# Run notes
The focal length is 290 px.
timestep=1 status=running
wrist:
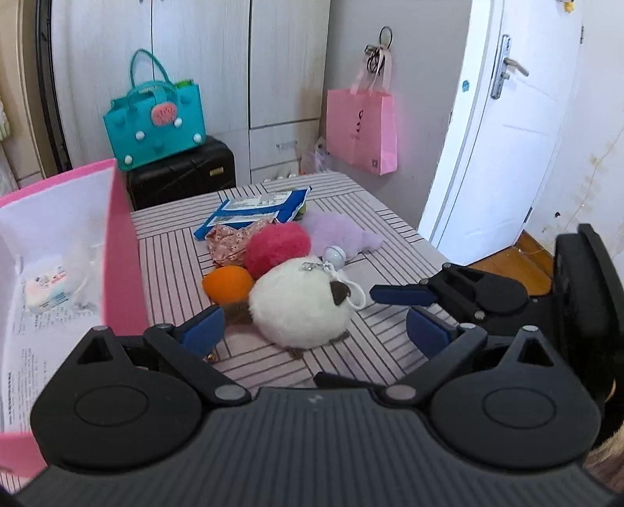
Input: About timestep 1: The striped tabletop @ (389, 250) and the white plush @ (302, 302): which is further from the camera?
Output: the striped tabletop
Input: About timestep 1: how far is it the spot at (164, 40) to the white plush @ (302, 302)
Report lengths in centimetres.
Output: 96.5 centimetres
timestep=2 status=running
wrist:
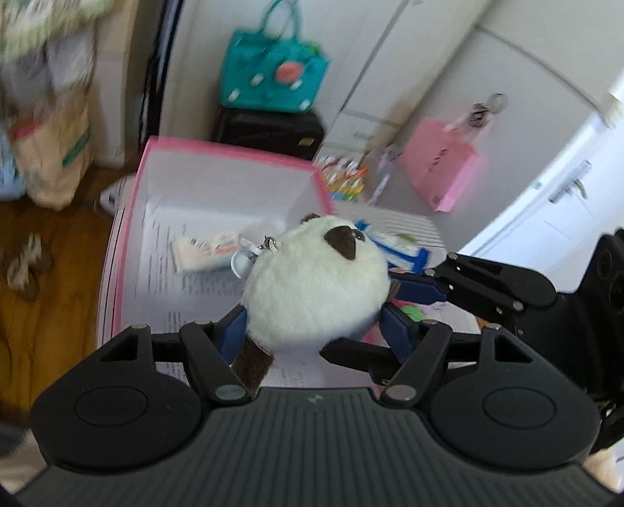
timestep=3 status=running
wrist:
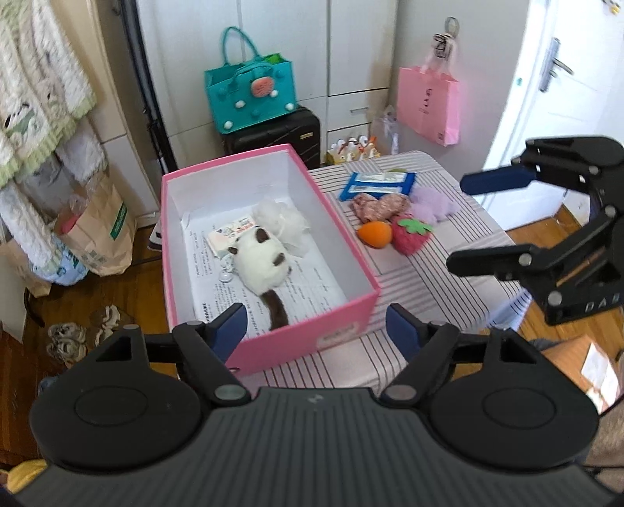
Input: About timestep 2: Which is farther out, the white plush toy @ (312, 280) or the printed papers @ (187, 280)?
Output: the printed papers
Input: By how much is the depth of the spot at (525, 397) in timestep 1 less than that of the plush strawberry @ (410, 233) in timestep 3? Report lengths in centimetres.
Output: 37.3 centimetres
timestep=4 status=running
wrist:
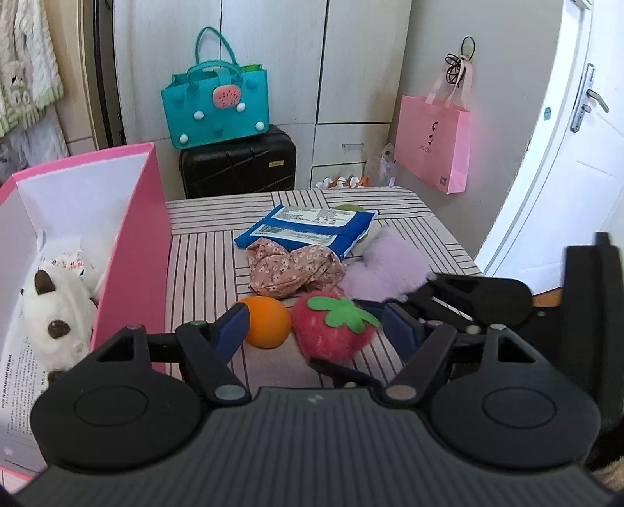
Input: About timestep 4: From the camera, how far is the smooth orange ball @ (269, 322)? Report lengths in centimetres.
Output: 20.7 centimetres
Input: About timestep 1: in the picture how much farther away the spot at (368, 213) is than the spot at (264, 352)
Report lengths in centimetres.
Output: 18.3 centimetres
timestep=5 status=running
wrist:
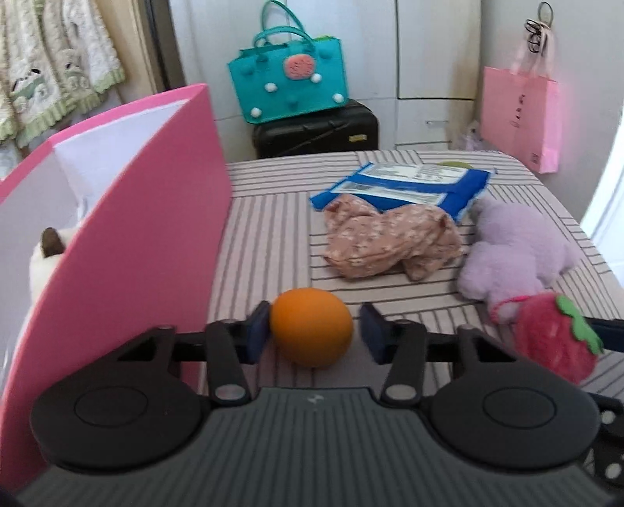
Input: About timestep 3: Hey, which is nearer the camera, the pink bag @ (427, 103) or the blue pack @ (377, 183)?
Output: the blue pack
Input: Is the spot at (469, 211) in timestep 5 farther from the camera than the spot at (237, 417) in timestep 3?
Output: yes
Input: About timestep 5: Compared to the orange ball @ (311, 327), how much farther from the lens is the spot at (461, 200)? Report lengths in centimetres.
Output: 3.3 centimetres
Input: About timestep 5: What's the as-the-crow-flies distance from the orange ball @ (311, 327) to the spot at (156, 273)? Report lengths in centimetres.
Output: 7.5 centimetres
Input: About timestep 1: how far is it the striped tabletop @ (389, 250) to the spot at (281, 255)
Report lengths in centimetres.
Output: 16.9 centimetres
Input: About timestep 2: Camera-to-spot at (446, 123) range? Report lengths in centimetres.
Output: 102.8 centimetres
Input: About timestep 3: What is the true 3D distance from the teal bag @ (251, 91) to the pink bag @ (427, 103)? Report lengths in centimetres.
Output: 66.0 centimetres
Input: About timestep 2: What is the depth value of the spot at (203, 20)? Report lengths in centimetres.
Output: 64.3 centimetres
